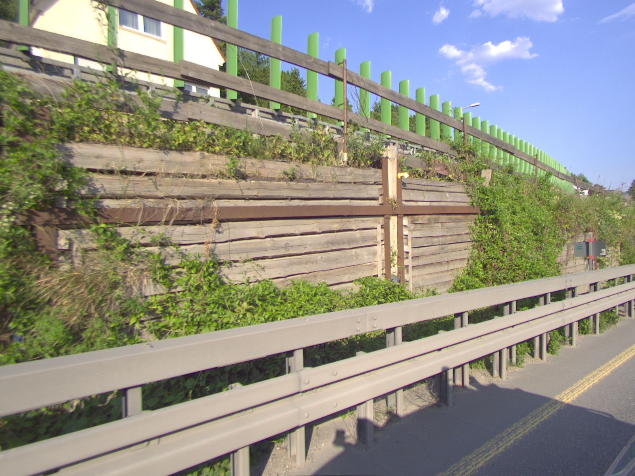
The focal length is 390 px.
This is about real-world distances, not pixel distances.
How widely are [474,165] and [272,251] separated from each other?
402cm

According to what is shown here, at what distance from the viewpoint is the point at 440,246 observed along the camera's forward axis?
5378 millimetres

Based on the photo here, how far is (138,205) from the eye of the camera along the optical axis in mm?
2965

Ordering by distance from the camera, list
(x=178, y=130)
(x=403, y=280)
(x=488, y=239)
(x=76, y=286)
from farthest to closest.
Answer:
(x=488, y=239), (x=403, y=280), (x=178, y=130), (x=76, y=286)

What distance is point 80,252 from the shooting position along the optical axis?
2.65 metres

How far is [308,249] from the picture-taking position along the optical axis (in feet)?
12.7

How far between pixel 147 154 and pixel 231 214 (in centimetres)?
77

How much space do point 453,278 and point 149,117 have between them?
14.2 feet

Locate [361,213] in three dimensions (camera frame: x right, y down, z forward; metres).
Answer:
(0.50, -0.26, 4.40)

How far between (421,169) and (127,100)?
3.61m

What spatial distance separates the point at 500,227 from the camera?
233 inches

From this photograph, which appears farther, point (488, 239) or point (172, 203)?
point (488, 239)

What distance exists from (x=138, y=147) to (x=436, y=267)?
391 cm

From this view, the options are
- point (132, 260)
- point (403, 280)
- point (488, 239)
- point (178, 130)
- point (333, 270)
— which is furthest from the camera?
point (488, 239)

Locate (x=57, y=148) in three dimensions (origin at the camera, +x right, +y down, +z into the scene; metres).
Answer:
(-1.64, -0.55, 2.58)

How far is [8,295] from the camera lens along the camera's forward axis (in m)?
2.33

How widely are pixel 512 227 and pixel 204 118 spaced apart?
472 cm

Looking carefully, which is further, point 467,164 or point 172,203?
point 467,164

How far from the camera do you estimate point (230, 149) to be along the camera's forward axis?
3573mm

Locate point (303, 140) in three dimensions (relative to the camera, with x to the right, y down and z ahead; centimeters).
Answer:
(-14, -95, 401)

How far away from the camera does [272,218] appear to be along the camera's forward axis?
365 cm

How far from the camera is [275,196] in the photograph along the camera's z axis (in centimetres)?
370

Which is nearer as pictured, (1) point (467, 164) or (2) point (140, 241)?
(2) point (140, 241)
